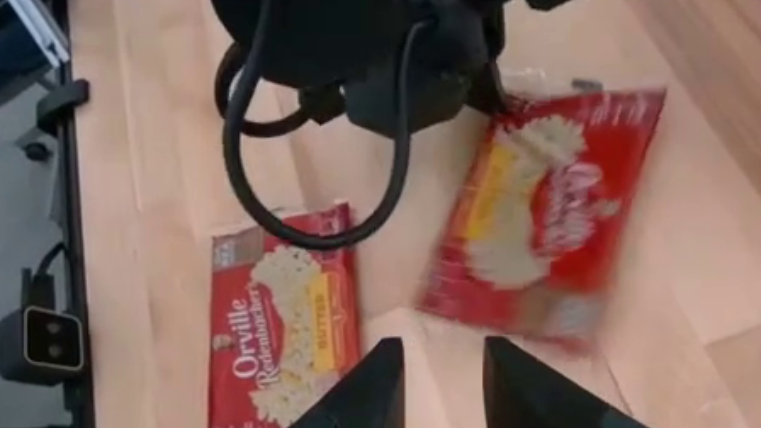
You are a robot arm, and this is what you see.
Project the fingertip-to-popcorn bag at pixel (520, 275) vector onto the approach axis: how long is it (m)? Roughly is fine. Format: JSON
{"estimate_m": 0.19}
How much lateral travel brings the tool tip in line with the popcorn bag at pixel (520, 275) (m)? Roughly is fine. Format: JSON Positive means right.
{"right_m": 0.06}
